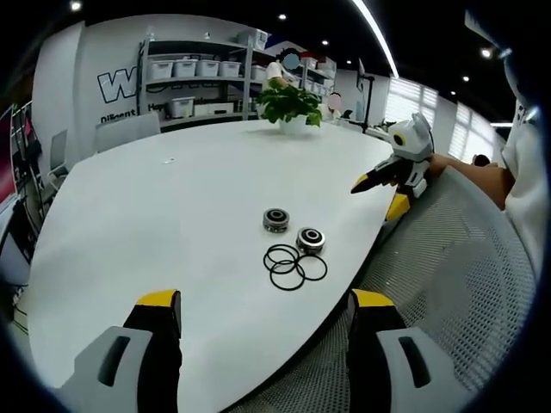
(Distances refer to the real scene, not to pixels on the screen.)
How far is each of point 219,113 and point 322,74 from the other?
2753 mm

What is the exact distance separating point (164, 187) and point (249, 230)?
25.1 cm

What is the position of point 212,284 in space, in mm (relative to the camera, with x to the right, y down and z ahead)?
(-71, 89, 197)

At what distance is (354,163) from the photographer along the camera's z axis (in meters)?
0.651

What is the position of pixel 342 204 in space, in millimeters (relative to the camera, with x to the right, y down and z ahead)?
(154, -13, 375)

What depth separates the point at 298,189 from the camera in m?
0.410

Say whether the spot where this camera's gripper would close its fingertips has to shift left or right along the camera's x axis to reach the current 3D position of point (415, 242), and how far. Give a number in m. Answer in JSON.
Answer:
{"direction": "right", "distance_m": 0.213}

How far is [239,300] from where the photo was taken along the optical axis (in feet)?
0.604

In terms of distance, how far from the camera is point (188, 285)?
19.0cm

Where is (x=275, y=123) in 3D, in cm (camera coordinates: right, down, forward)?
(3.5, -67.1, 129.7)

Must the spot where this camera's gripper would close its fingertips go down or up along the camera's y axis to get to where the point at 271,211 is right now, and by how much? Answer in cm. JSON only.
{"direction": "up", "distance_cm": 5.7}

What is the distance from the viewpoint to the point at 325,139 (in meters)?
0.972

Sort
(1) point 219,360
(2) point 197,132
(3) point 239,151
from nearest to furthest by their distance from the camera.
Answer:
(1) point 219,360
(3) point 239,151
(2) point 197,132

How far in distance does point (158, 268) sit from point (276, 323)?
0.165 metres

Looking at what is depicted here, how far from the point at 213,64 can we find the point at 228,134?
174.7 centimetres

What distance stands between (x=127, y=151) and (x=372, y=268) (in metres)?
0.984

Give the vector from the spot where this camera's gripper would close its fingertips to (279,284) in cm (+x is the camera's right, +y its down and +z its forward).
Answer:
(0.6, 3.1, 9.2)

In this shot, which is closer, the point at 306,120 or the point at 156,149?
the point at 156,149

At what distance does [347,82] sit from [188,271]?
630.2 cm

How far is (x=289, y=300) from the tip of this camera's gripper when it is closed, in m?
0.089

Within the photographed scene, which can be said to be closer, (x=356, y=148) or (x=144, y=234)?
(x=144, y=234)

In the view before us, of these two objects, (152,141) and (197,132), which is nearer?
(152,141)

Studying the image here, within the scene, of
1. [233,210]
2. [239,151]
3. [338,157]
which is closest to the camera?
[233,210]

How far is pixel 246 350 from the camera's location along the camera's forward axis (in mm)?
136

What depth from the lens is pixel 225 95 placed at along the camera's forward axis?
2490mm

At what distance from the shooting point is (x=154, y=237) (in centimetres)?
24.3

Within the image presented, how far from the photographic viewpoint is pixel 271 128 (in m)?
1.088
